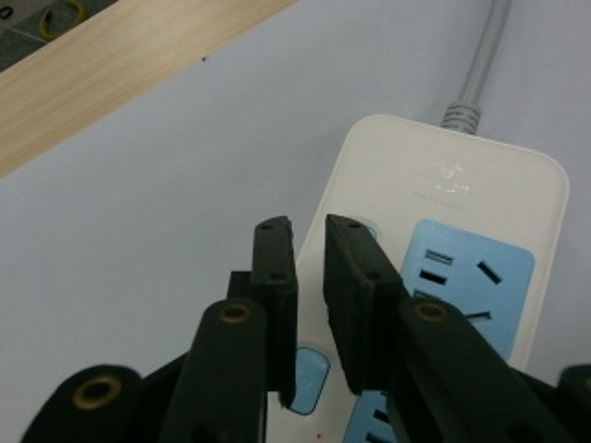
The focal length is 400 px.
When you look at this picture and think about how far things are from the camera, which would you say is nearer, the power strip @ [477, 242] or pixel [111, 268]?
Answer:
power strip @ [477, 242]
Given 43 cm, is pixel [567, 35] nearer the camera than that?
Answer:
yes
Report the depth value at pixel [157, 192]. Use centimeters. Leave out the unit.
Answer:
18
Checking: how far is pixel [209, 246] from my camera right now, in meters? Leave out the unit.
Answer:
0.17
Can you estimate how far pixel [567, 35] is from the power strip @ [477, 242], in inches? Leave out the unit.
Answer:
5
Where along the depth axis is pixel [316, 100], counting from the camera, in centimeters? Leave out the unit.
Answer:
18
